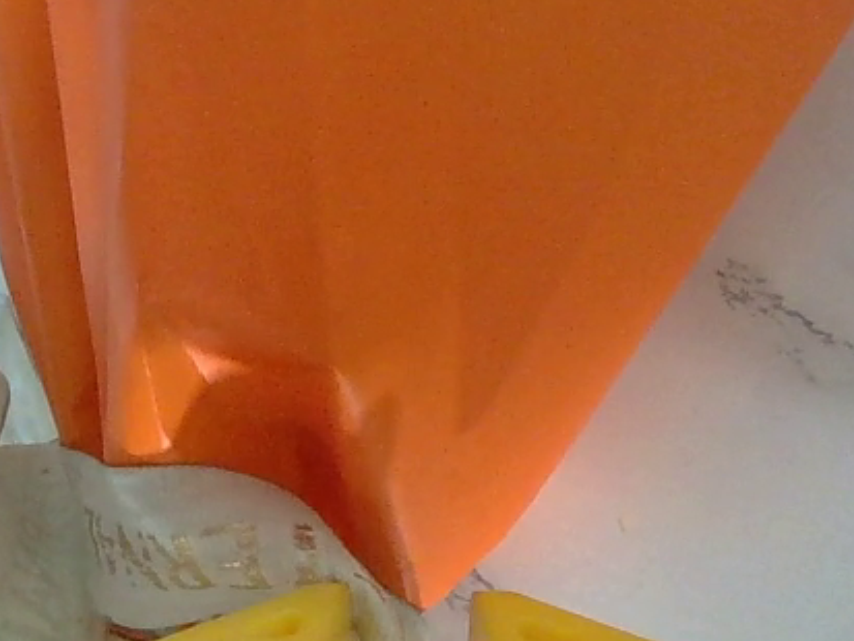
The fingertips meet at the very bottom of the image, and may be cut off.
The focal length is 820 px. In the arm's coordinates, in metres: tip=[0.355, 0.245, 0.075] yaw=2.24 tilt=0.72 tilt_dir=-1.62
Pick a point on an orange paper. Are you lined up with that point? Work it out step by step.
Orange paper: pixel (234, 75)
Spot straight below the gripper: (605, 523)
Offset right in the image: about -0.011 m
Offset up in the image: about 0.061 m
Image right, in the arm's axes = (cos(yaw), sin(yaw)) = (cos(2.24), sin(2.24)) = (-0.620, 0.784)
Image up, in the arm's axes = (-sin(yaw), cos(yaw)) = (-0.784, -0.620)
Move = offset right * image right + offset up * image up = -0.011 * (-0.620, 0.784) + 0.061 * (-0.784, -0.620) = (-0.041, -0.046) m
Target = tip + move = (0.355, 0.245) + (-0.041, -0.046) = (0.314, 0.199) m
Length of the move = sqrt((-0.041)^2 + (-0.046)^2) = 0.062 m
Lined up (within 0.02 m)? 0.062 >= 0.02, so no
